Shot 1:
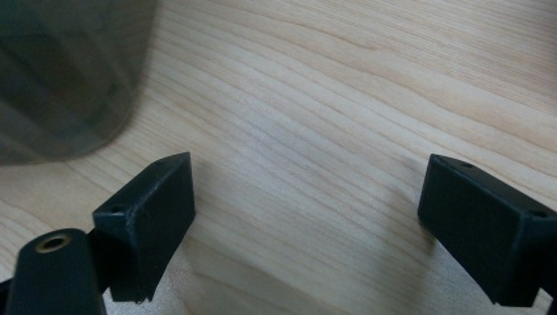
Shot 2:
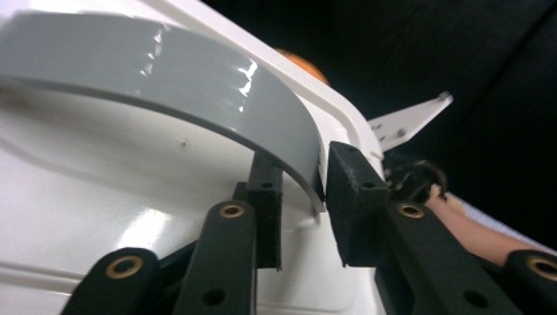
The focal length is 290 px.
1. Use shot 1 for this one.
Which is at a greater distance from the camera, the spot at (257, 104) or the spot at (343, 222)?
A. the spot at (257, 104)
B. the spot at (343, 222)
A
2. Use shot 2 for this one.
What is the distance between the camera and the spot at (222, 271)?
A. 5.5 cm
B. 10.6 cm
A
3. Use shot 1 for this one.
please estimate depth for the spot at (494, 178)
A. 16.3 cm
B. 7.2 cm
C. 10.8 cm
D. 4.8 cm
B
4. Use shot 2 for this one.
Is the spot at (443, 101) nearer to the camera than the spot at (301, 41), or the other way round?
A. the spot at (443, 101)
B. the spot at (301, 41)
A
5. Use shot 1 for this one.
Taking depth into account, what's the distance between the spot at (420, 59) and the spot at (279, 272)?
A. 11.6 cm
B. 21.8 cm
A
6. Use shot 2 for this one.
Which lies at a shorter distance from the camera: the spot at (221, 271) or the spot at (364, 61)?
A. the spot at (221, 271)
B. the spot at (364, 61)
A
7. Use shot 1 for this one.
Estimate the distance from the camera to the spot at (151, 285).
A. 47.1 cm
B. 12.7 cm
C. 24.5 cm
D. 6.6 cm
D
